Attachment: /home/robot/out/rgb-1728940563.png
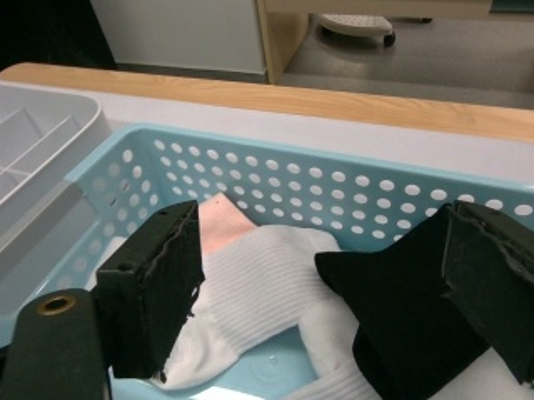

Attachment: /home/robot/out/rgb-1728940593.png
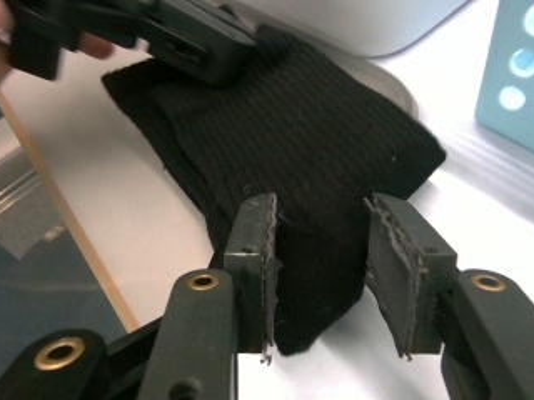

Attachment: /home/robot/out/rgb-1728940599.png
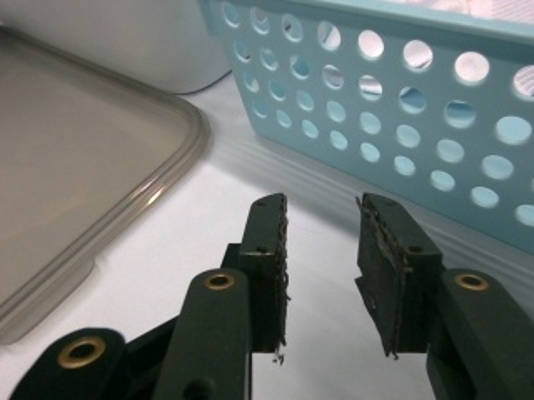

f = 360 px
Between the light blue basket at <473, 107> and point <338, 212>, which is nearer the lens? The light blue basket at <473, 107>.
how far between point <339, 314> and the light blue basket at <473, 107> ~8.0 centimeters.
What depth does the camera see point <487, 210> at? ~12.3 centimeters.
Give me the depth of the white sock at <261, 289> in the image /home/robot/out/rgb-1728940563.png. ~22.2 centimeters.
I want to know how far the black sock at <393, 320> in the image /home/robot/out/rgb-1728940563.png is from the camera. ~15.8 centimeters.
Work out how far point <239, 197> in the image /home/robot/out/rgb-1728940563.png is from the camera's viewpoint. ~27.7 centimeters.
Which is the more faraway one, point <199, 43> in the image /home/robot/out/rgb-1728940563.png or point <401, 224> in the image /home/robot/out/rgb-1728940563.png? Point <199, 43> in the image /home/robot/out/rgb-1728940563.png.
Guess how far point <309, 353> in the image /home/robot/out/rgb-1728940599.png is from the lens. ~12.2 centimeters.
